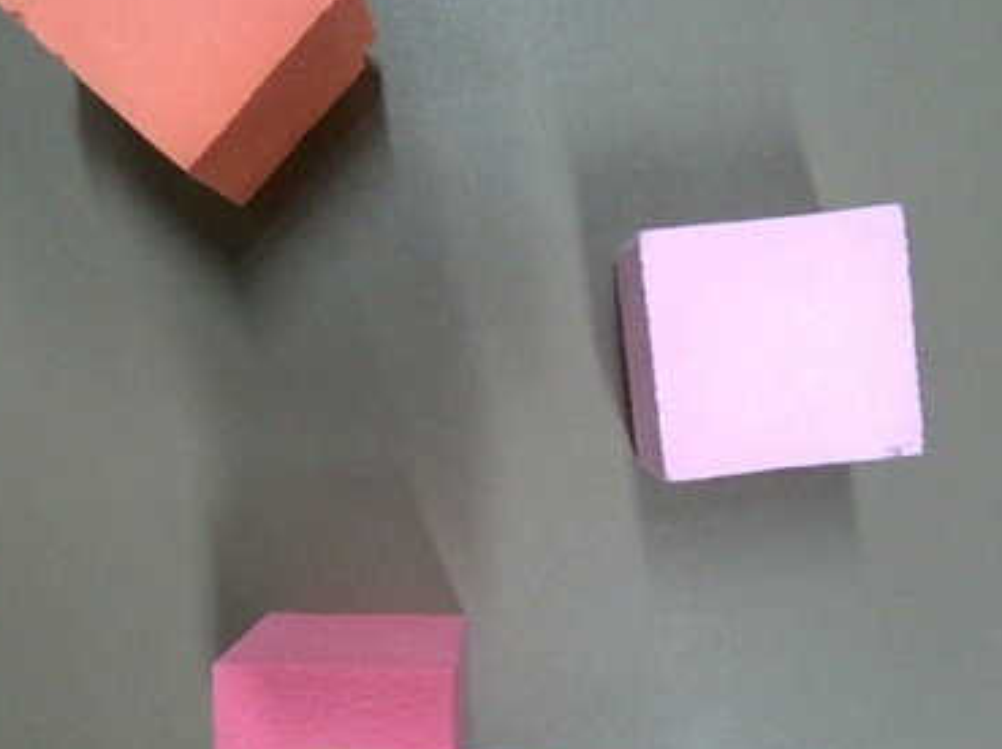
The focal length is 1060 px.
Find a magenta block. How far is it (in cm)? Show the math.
Location: (769, 329)
Edges: (758, 221), (783, 467)
Apparent span = sqrt((783 - 758)^2 + (467 - 221)^2) = 247 px
Physical span ≈ 5.8 cm
Depth = focal length * physical span / apparent span = 1060 * 5.8 / 247 = 24.9 cm
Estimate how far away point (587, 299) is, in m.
0.30
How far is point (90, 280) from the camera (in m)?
0.30
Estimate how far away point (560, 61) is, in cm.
29.5
